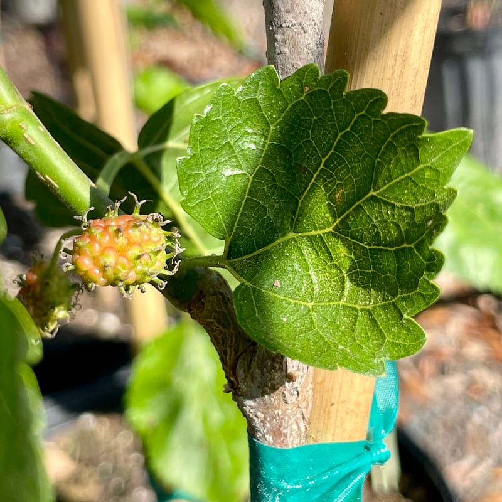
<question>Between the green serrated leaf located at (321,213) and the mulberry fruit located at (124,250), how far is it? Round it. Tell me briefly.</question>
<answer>Somewhere around 1 inch.</answer>
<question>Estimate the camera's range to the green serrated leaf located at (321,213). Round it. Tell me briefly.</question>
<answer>I'd estimate 5 inches.</answer>
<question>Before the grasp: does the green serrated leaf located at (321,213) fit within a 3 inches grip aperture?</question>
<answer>Yep</answer>
